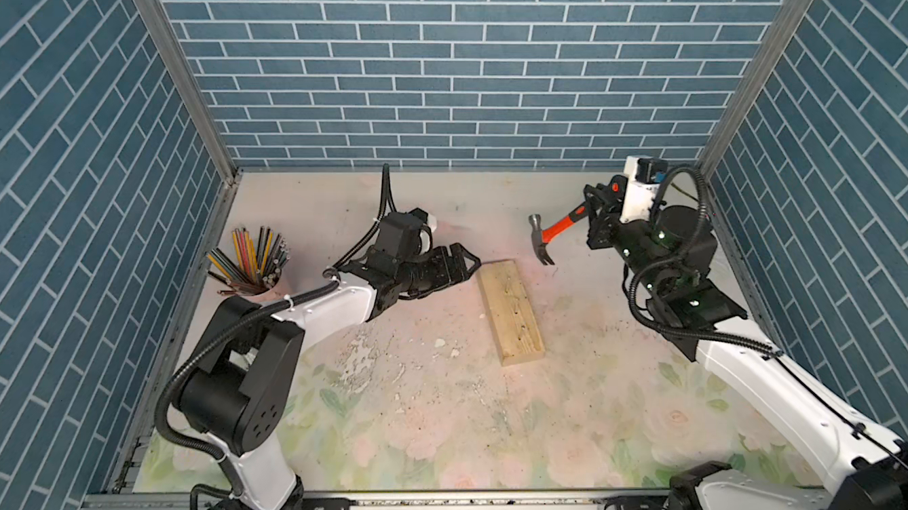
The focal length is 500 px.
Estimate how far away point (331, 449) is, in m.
0.823
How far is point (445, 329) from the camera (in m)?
0.969
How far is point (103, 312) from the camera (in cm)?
80.8
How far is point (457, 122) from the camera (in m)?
1.152
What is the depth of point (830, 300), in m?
0.870
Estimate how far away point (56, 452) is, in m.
0.710
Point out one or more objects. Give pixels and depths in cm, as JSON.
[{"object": "red-handled claw hammer", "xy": [541, 236], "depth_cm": 91.8}, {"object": "wooden block", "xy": [510, 313], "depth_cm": 94.4}, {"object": "pink pencil cup", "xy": [246, 287], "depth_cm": 86.5}]
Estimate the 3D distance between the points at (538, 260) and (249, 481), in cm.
57.1
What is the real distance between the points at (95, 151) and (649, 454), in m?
1.023
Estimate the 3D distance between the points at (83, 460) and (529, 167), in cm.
105.1
